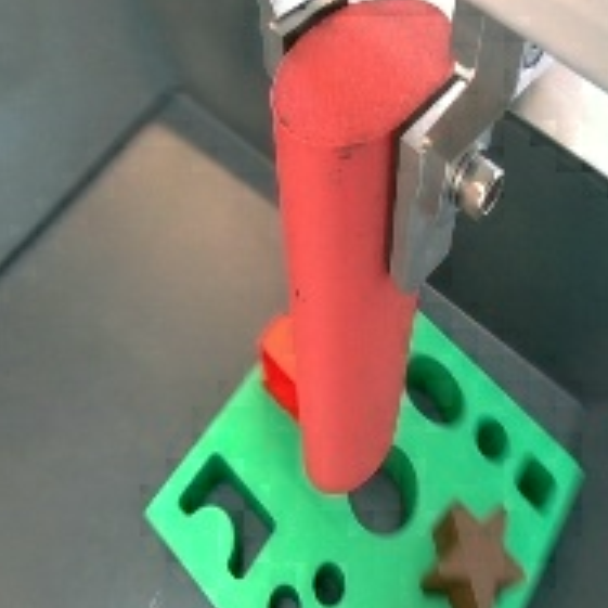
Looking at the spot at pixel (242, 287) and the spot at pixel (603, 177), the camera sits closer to the spot at pixel (603, 177).
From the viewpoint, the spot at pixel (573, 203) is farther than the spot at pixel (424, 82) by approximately 259 mm.
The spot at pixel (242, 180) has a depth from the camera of 531 mm.
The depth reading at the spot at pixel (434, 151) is 113 mm.
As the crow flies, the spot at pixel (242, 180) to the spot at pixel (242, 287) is 97 mm.
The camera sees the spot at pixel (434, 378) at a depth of 423 mm.
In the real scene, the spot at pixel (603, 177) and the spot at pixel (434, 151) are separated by 315 mm, point to point.
